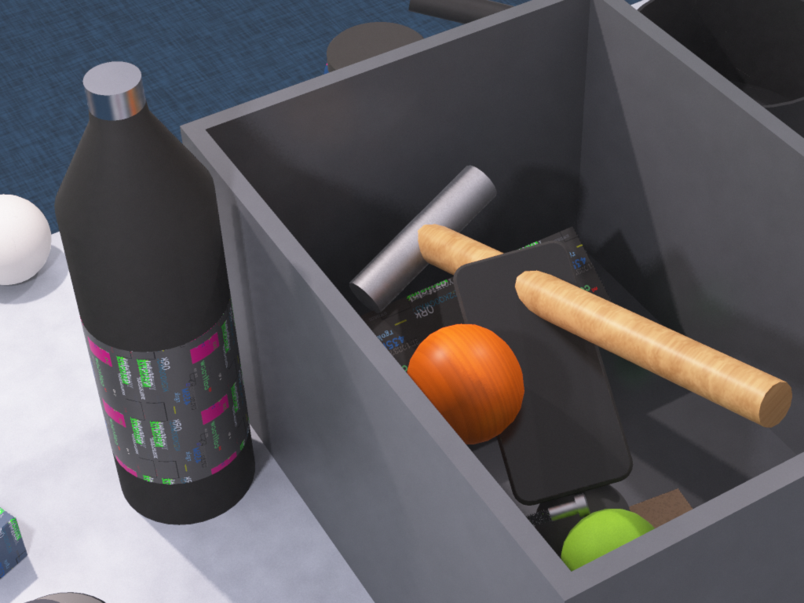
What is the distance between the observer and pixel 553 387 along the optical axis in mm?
891

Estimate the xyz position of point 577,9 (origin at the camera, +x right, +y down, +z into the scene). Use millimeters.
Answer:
(115, -191, 1020)

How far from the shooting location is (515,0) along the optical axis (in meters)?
2.597

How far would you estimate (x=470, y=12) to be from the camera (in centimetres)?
119.9

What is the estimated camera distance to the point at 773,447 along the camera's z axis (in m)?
1.011

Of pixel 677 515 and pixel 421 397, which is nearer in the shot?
pixel 421 397

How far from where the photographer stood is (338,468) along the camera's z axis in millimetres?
896

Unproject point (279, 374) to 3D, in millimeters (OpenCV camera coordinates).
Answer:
(-74, 44, 933)

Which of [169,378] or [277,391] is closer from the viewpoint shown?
[169,378]

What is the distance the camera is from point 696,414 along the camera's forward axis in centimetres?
103.4

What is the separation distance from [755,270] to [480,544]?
0.326 meters

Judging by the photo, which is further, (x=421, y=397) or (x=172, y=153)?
(x=172, y=153)

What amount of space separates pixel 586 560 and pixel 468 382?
0.112 meters

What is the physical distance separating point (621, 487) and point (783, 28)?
458 mm

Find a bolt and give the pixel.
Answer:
(562, 511)

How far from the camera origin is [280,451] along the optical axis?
0.999 meters

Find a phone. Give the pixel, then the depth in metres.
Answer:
(557, 379), 0.892 metres

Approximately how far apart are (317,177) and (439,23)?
1613mm

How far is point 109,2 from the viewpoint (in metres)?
2.631
